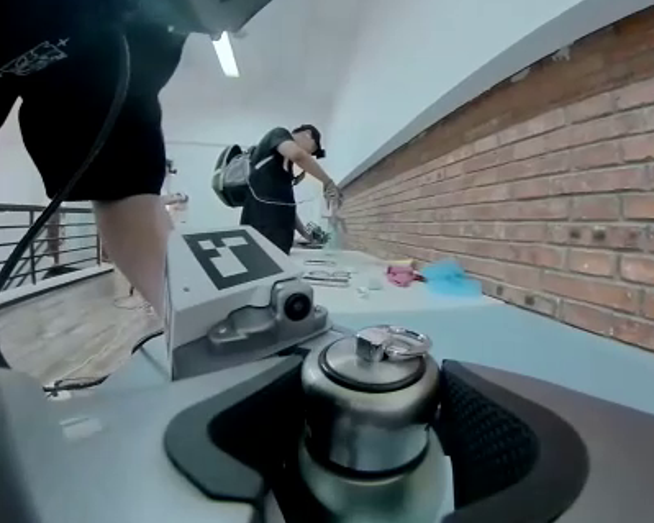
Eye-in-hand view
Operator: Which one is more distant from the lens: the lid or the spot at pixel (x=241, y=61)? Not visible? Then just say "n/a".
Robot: The spot at pixel (x=241, y=61).
